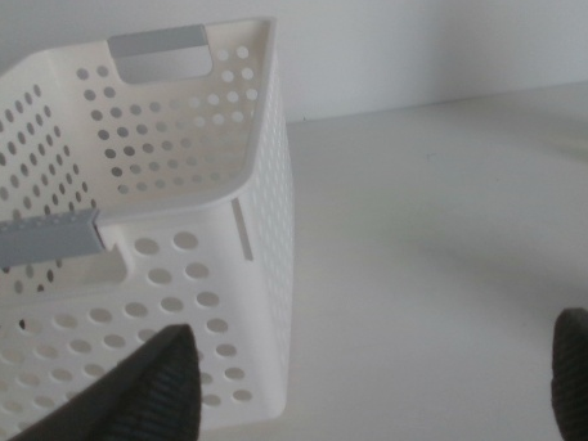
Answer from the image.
- If you swept your gaze across the photo from one side edge to the other, which edge, right or left, should you start from to reach the basket near (144, 235) as early as possible?
A: right
B: left
- B: left
- If I flick the basket near (144, 235) sideways toward whichever left-or-right border of the image is farthest, does it go left or right?
A: right
B: left
- A: right
